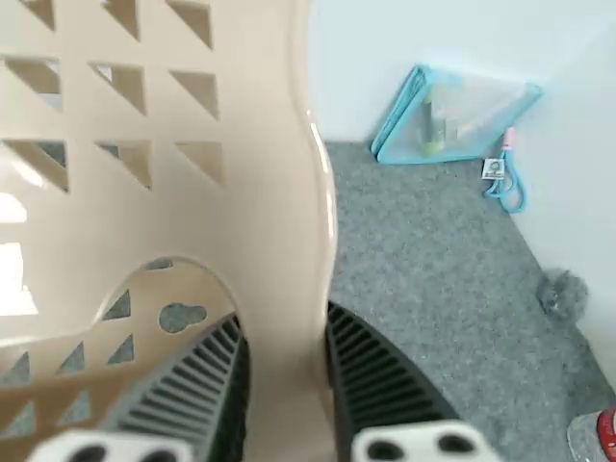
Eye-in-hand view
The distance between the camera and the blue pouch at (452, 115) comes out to 20.6 in.
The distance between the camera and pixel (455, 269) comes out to 18.9 in.
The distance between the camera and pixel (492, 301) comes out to 19.0 in.
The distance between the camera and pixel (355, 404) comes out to 3.9 in.
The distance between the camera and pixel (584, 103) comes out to 21.0 in.
